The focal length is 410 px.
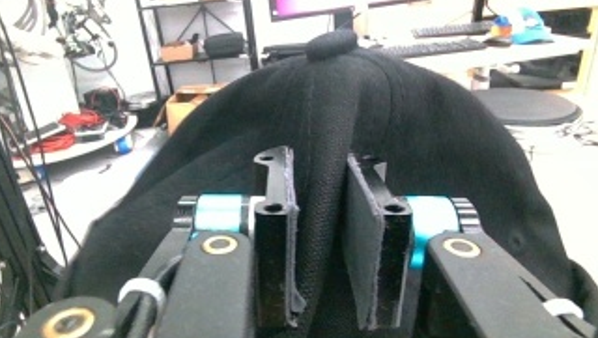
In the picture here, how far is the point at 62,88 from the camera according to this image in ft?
8.11

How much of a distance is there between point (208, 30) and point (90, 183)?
1.46 m

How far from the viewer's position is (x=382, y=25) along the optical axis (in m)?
1.94

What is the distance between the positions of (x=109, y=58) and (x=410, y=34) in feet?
7.19

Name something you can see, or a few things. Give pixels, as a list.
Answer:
- cap (443,148)

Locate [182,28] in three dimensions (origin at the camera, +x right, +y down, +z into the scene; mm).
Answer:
(-873, -1045, 2964)

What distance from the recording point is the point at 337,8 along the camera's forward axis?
152.4 centimetres

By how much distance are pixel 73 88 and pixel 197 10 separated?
1026 millimetres

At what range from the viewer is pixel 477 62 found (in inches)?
52.95

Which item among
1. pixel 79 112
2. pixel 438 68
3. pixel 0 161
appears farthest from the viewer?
pixel 79 112

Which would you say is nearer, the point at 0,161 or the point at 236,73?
the point at 0,161

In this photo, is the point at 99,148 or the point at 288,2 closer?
the point at 288,2

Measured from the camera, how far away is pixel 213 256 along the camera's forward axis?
66 mm

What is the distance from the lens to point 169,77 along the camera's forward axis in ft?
9.71

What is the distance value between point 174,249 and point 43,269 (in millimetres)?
1191

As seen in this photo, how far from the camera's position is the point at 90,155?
2.51 m

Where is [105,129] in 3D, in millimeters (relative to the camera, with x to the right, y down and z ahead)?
(-1214, -246, 2473)

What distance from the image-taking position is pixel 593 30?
2.37 m
